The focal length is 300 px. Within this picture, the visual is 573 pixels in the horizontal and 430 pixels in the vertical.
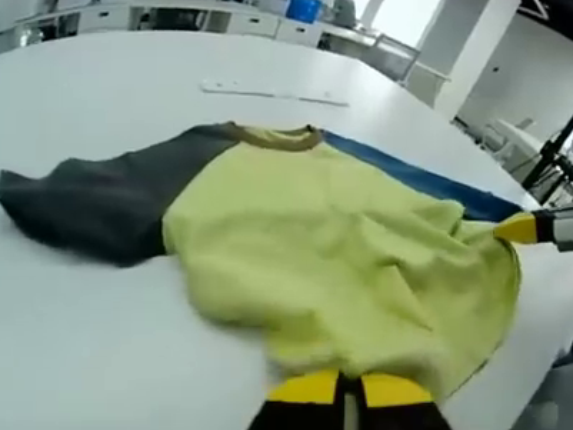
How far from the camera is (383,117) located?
60.2 cm

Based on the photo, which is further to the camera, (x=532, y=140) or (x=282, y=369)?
(x=532, y=140)

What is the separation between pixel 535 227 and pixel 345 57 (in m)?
1.11

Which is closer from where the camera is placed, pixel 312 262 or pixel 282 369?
pixel 282 369

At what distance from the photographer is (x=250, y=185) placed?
11.45 inches

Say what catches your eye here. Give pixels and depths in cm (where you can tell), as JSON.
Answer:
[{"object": "white table", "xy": [49, 340]}, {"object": "shirt", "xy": [333, 260], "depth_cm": 23.5}]

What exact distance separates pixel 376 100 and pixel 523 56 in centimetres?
484.7

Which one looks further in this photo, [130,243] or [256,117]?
[256,117]

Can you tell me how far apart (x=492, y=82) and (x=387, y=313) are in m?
5.35

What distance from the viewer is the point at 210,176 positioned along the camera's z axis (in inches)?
11.24

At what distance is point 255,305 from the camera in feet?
0.60

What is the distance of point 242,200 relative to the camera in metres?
0.27

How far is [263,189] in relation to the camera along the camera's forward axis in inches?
11.41

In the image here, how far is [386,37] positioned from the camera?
2486mm

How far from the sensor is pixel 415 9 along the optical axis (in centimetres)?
420.4

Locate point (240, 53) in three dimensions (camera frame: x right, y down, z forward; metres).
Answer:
(-0.139, -0.429, 0.721)

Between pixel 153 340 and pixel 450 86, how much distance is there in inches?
182.79

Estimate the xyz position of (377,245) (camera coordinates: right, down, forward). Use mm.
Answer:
(75, 24, 240)
